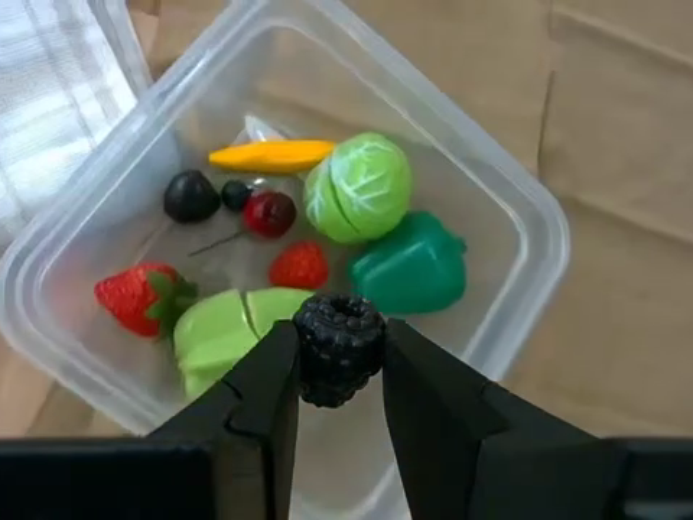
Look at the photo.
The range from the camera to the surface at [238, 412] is 6 cm.
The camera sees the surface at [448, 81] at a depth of 27 cm.
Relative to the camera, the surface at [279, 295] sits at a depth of 20 cm.
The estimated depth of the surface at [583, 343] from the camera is 28 cm.
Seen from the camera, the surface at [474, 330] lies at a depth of 26 cm.
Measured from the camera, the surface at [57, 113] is 19 cm away.
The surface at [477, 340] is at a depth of 26 cm.
